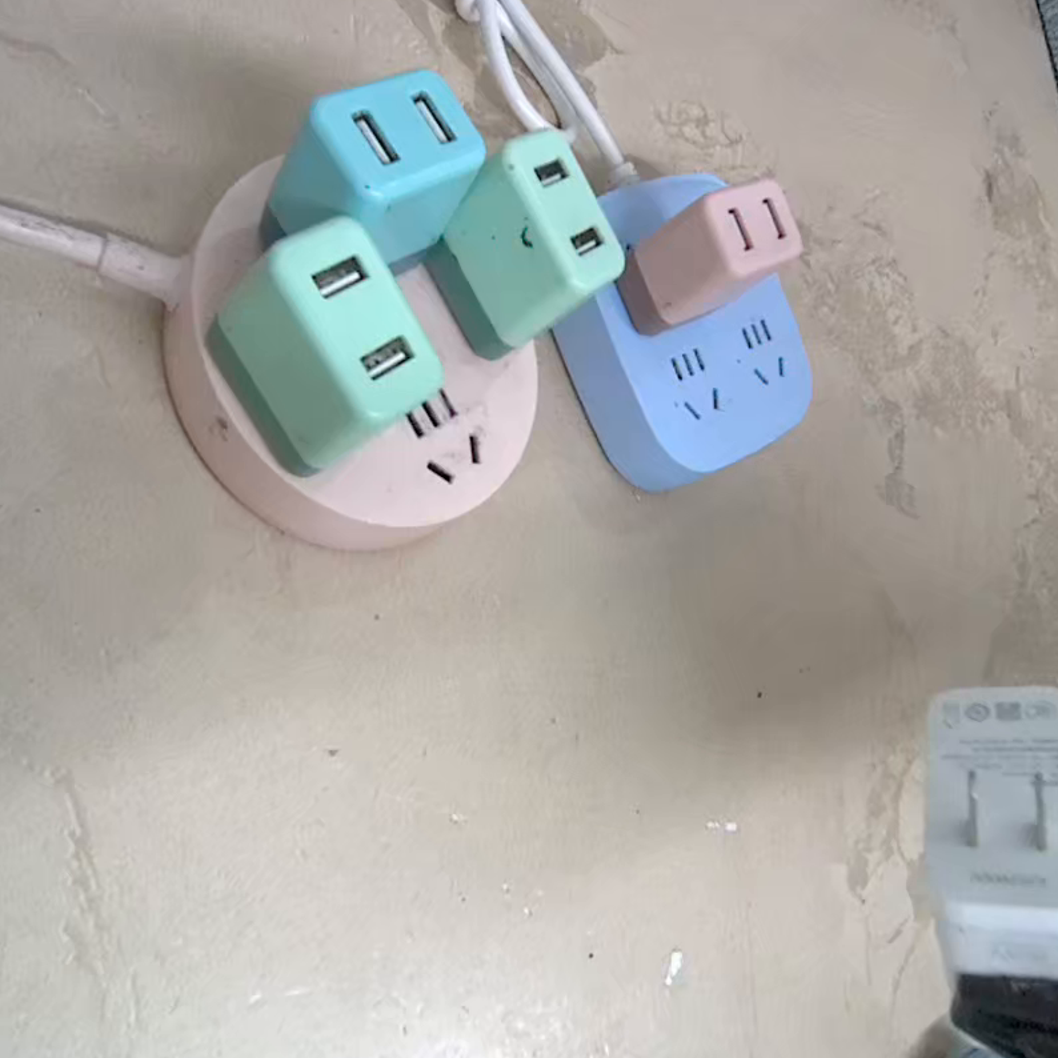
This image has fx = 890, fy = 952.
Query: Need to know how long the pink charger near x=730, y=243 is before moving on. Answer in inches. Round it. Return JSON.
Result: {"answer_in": 2}
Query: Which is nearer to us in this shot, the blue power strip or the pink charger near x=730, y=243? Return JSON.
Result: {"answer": "pink charger"}
